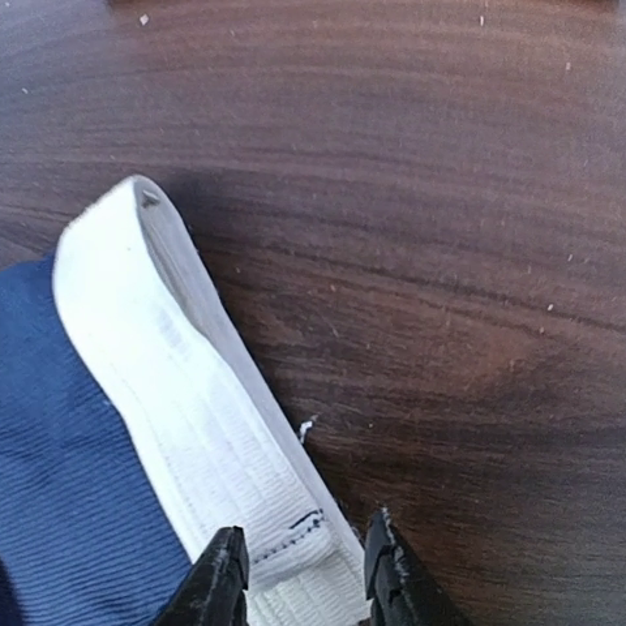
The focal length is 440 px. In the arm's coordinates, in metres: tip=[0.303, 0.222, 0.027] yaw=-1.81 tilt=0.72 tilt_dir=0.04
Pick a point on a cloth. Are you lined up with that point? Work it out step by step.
Cloth: at (86, 420)
Spot straight below the gripper: (315, 538)
Error right in the image ~ -0.069 m
Error up in the image ~ 0.030 m
Image right, in the arm's axes = (cos(yaw), sin(yaw)) = (cos(-1.81), sin(-1.81)) = (-0.237, -0.972)
Image up, in the arm's axes = (-sin(yaw), cos(yaw)) = (0.972, -0.237)
Move = error right * image right + error up * image up = -0.069 * (-0.237, -0.972) + 0.030 * (0.972, -0.237) = (0.046, 0.060) m
New position = tip + move = (0.303, 0.222) + (0.046, 0.060) = (0.349, 0.282) m
Length of the move = sqrt(0.046**2 + 0.060**2) = 0.076 m
Lined up (within 0.02 m)? 0.076 >= 0.02, so no
